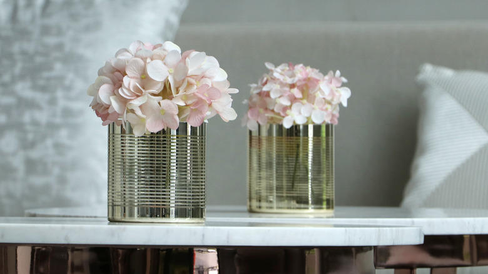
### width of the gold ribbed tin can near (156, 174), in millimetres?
99

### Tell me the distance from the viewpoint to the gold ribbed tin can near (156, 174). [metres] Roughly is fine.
1.07

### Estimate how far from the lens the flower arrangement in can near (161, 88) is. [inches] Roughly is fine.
42

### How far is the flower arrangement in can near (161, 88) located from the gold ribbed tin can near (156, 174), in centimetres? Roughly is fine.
9

